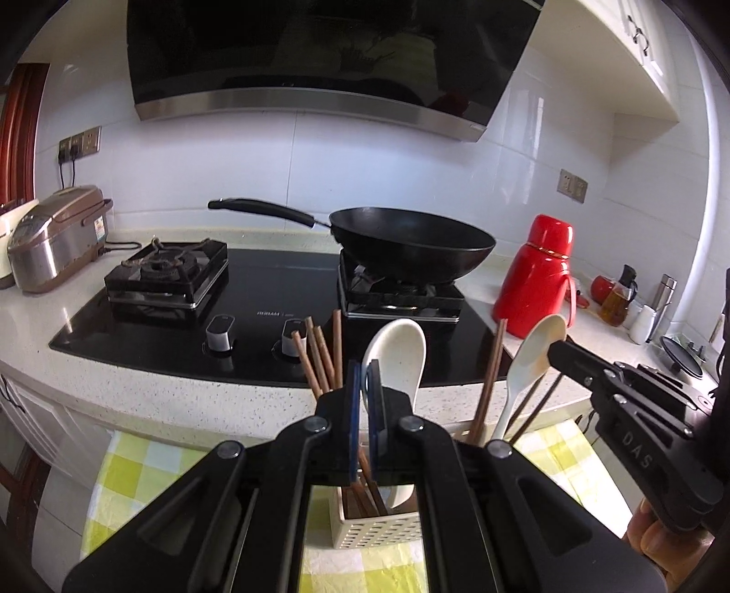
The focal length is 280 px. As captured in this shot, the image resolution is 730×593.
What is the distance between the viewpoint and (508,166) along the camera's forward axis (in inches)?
28.87

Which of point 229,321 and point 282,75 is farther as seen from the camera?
point 282,75

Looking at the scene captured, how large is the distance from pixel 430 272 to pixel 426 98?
43.8cm

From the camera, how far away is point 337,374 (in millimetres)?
202

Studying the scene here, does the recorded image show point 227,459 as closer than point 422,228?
Yes

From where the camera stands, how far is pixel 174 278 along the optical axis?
0.390 metres

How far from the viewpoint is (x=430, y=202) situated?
2.522ft

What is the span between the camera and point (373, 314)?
466 mm

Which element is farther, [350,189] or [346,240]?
[350,189]

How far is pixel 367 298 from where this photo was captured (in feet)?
1.473

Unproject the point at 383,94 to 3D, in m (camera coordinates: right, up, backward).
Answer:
(0.046, 0.463, -0.509)

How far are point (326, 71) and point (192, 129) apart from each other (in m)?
0.404

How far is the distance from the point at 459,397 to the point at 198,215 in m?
0.782

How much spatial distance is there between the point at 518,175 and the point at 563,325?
2.718 feet

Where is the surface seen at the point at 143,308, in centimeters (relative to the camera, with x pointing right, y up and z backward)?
(-38.7, -1.4, -38.4)

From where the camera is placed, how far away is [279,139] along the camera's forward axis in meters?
0.626

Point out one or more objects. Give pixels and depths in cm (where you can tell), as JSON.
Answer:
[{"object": "red thermos", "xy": [539, 278], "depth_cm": 44.5}, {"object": "green checked cloth", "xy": [137, 475]}, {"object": "counter", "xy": [151, 392], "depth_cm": 25.4}, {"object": "whole utensil holder", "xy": [374, 525], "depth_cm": 16.2}, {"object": "stove", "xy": [274, 292], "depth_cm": 50.2}, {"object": "black wok", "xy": [411, 241]}]

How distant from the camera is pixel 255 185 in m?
0.675
